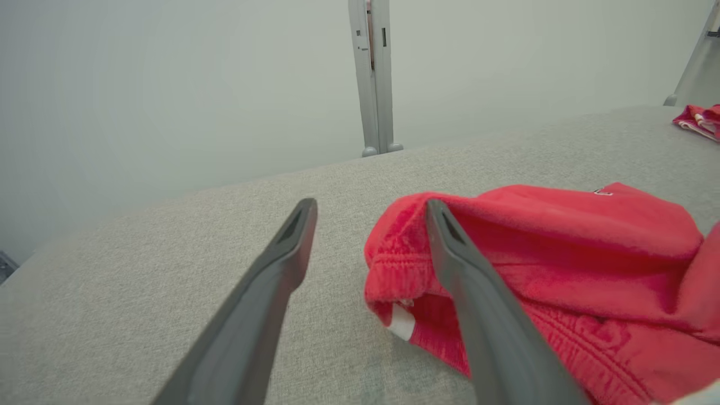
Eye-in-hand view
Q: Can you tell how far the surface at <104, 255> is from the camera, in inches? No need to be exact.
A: Depth: 11 inches.
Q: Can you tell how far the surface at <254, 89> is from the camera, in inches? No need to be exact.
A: Depth: 23 inches.
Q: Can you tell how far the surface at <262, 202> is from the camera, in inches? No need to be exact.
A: Depth: 13 inches.
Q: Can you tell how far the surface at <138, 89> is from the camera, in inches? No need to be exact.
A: Depth: 21 inches.
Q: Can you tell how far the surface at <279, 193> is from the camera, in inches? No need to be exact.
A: Depth: 13 inches.
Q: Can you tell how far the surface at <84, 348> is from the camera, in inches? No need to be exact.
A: Depth: 8 inches.
